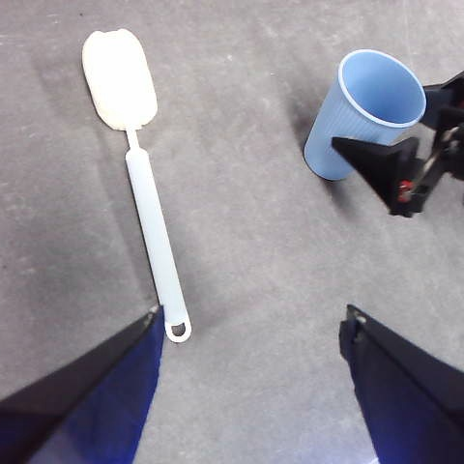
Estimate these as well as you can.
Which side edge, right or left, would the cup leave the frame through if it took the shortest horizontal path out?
right
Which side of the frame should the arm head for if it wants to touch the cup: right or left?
right
